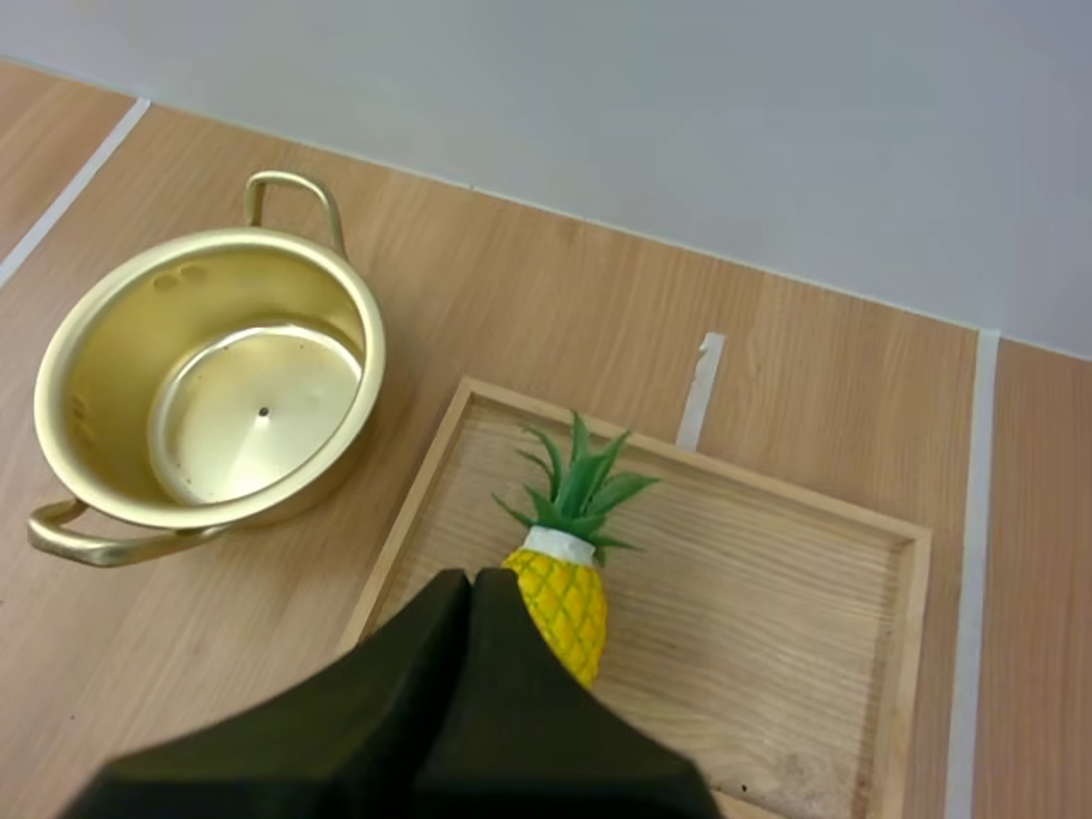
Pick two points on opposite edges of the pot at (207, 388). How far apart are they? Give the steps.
Real span: about 16.3 cm
Opposite edges: (66, 485), (363, 285)
Span in the image = sqrt((363 - 66)^2 + (485 - 285)^2) = 358 px
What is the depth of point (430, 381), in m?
0.399
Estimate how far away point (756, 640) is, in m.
0.330
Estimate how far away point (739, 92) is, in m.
0.325
